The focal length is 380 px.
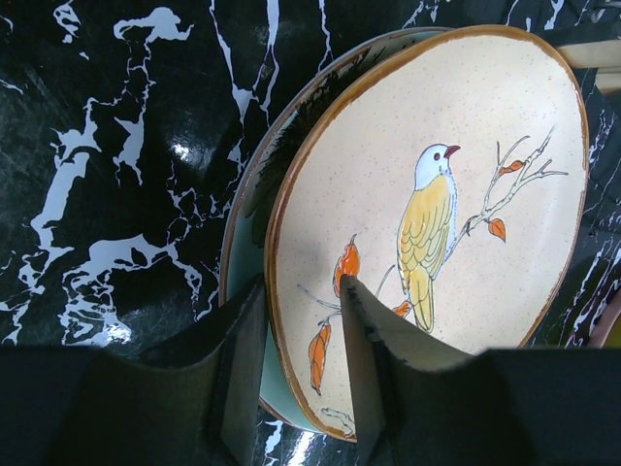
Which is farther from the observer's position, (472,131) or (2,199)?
(472,131)

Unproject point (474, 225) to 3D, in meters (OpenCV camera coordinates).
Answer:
(0.085, -0.006, 0.197)

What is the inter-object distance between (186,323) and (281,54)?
0.11 meters

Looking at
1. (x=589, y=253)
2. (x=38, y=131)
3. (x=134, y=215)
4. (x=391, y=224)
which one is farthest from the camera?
(x=589, y=253)

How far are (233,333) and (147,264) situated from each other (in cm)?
7.0

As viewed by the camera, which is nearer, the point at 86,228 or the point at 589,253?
the point at 86,228

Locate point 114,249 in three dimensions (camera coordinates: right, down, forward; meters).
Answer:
(-0.070, 0.005, 0.133)

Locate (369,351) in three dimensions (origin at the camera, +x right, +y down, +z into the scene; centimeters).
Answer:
(1.3, 2.7, 8.9)

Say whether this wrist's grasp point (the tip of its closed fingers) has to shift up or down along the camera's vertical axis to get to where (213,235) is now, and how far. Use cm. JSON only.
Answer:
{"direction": "up", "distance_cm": 2.0}

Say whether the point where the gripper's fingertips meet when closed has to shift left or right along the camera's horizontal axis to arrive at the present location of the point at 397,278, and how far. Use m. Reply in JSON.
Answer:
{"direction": "right", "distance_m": 0.043}

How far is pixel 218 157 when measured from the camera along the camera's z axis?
0.14 meters

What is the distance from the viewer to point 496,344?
229 mm

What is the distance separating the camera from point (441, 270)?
0.645ft

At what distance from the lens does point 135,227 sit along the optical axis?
13.5cm

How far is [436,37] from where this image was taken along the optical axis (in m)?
0.13

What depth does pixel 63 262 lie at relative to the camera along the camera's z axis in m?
0.13

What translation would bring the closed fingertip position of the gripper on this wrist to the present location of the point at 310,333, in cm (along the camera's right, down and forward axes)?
(0.1, 2.1, 0.8)

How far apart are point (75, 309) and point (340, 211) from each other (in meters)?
0.10

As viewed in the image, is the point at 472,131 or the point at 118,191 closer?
the point at 118,191

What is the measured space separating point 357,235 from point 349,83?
0.06 m

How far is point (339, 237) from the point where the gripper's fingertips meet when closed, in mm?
23

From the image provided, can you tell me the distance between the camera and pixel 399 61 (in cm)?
12.6

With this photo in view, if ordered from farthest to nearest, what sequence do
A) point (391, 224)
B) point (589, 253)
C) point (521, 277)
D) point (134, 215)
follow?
1. point (589, 253)
2. point (521, 277)
3. point (391, 224)
4. point (134, 215)

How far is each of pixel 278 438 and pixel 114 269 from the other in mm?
133

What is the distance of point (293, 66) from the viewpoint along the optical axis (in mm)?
146

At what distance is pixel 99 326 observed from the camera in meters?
0.14

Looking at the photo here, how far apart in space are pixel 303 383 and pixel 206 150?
0.333ft
